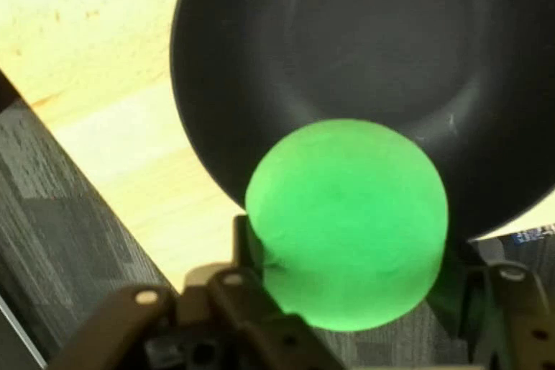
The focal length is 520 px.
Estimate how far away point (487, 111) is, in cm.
25.4
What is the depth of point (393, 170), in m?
0.14
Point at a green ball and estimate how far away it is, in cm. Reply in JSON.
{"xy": [345, 196], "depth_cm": 14.3}
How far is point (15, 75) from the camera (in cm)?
31.1
